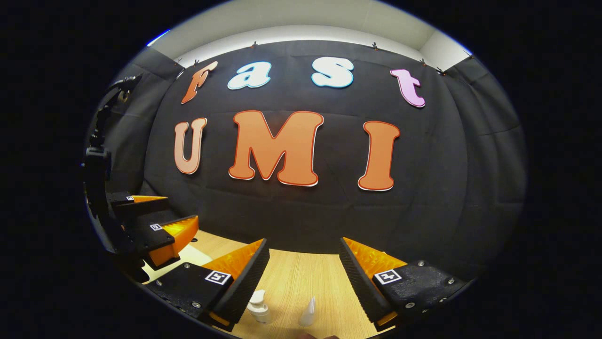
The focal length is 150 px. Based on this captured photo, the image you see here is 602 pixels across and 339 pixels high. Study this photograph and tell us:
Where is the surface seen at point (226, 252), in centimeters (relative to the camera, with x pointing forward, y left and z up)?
(52.4, 33.8, -39.1)

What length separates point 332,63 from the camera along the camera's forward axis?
0.47 metres

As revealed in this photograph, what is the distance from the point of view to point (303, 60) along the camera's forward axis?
480mm

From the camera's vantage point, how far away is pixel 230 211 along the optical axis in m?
0.59

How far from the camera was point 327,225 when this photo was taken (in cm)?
55.7

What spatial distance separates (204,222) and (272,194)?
0.45 m

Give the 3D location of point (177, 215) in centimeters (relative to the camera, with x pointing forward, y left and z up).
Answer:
(62.5, 74.3, -27.7)

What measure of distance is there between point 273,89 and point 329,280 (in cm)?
85.3

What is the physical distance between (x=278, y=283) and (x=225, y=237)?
40.3 centimetres

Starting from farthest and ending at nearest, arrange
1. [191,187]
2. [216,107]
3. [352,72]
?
[191,187], [216,107], [352,72]

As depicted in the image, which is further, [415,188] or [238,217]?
[238,217]

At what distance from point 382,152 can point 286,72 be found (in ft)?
1.75

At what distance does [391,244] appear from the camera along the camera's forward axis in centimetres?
54.9

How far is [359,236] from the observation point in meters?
0.56

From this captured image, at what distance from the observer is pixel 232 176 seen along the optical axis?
557 millimetres

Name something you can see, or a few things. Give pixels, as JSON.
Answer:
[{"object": "white pump bottle", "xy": [258, 305]}]

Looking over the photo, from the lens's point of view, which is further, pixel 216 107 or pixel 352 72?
pixel 216 107

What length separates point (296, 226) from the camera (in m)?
0.57
